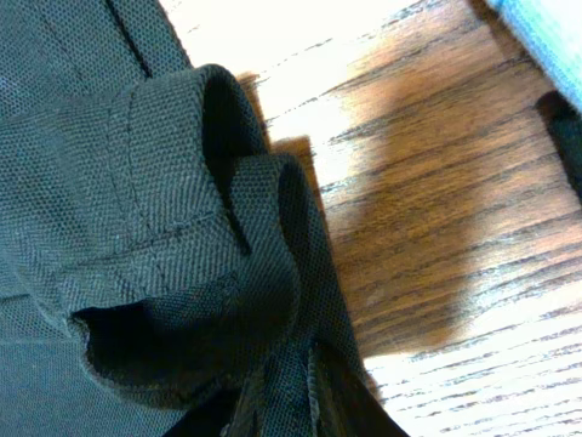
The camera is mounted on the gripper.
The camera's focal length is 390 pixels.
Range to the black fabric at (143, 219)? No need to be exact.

Approx. 7 centimeters.

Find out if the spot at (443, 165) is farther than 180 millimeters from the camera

Nope.

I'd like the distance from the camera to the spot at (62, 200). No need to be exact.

Approx. 8 centimeters.

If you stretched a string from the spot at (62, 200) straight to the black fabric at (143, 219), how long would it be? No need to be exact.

Approx. 2 centimeters.

